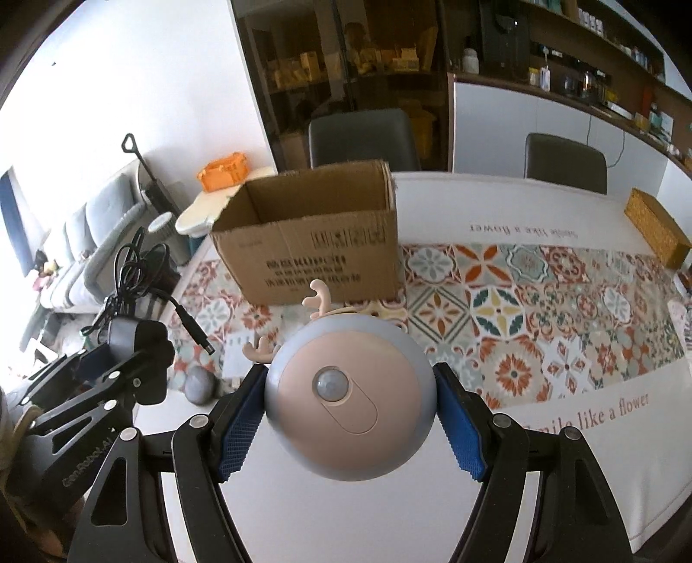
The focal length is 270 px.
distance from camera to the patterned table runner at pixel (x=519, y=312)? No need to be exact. 13 inches
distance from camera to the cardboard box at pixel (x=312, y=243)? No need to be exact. 12 inches
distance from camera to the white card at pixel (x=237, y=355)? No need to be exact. 13 inches
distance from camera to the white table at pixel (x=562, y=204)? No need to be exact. 19 inches
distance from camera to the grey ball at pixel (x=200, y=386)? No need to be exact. 12 inches
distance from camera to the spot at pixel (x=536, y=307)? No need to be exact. 13 inches
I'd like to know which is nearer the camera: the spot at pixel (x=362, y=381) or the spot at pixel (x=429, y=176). the spot at pixel (x=362, y=381)
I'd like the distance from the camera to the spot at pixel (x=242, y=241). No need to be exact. 12 inches
